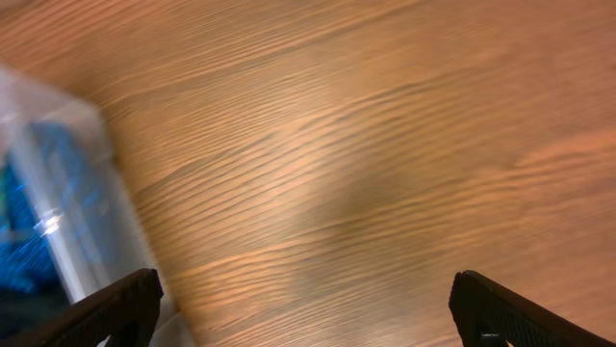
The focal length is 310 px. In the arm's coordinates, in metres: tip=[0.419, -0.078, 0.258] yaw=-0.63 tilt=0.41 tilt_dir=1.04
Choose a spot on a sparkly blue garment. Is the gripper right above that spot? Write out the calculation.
Sparkly blue garment: pixel (29, 275)
Going straight down, the gripper lands at: (316, 197)
Error right in the image: about -0.289 m
Error up in the image: about -0.075 m
Image right, in the arm's axes = (cos(yaw), sin(yaw)) = (cos(-0.63), sin(-0.63)) = (0.808, -0.589)
Image up, in the arm's axes = (-sin(yaw), cos(yaw)) = (0.589, 0.808)
Move = error right * image right + error up * image up = -0.289 * (0.808, -0.589) + (-0.075) * (0.589, 0.808) = (-0.278, 0.110) m
New position = tip + move = (0.419, -0.078) + (-0.278, 0.110) = (0.141, 0.032) m
Distance to move = sqrt((-0.278)^2 + 0.110^2) = 0.299 m
Lined up (within 0.02 m)? 0.299 >= 0.02, so no
